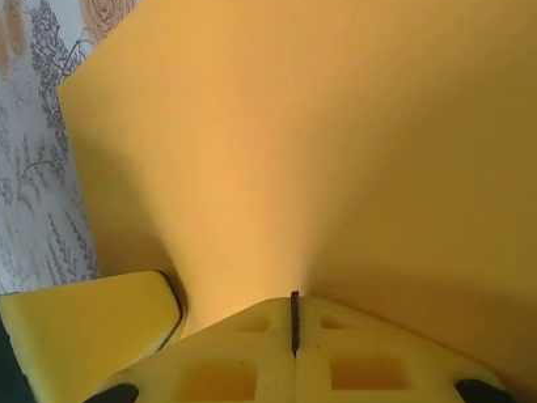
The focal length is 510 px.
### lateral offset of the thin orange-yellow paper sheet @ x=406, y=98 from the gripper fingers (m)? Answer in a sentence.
Relative to the jaws, the side-to-side position of the thin orange-yellow paper sheet is 0.015 m to the right.

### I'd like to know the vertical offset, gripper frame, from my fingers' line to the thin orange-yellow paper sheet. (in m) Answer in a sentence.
The vertical component of the thin orange-yellow paper sheet's offset from the gripper axis, in the wrist image, is 0.046 m up.

